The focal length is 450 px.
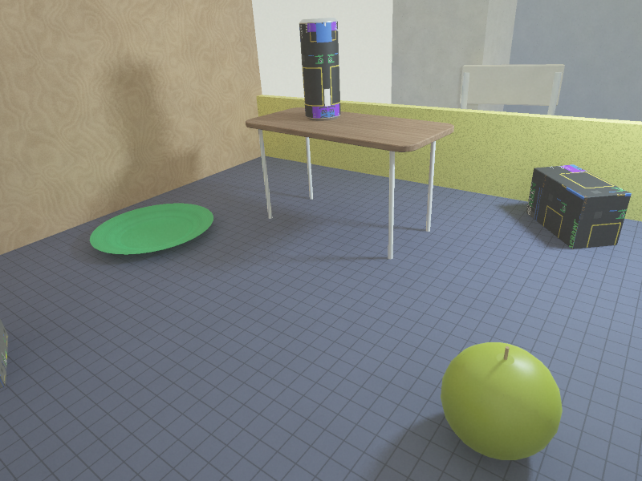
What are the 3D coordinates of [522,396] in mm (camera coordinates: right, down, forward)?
(132, 102, 292)

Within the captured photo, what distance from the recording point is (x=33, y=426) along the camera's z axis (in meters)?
0.378

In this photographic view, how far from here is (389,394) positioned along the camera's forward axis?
15.27 inches

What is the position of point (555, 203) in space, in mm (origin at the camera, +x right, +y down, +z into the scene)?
(328, -52, 622)

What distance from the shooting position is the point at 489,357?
316mm

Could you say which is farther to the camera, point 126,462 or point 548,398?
point 126,462

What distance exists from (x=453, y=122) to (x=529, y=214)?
7.97 inches

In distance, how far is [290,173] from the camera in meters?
0.945

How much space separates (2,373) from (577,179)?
28.21 inches

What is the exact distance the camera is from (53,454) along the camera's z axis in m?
0.352

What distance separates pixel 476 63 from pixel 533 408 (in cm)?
210.4

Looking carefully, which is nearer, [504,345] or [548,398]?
[548,398]

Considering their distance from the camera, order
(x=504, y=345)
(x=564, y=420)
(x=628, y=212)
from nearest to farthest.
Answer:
(x=504, y=345)
(x=564, y=420)
(x=628, y=212)

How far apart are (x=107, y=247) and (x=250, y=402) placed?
38.2 centimetres

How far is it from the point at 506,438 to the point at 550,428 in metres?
0.031

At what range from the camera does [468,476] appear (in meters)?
0.317

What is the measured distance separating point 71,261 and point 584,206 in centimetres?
70.4

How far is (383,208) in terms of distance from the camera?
29.67 inches

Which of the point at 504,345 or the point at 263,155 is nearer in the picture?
the point at 504,345

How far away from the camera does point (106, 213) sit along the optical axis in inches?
31.26

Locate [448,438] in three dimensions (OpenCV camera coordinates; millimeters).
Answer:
(99, 154, 346)

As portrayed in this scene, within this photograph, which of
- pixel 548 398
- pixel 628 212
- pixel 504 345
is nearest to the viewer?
pixel 548 398

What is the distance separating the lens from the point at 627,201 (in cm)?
56.9
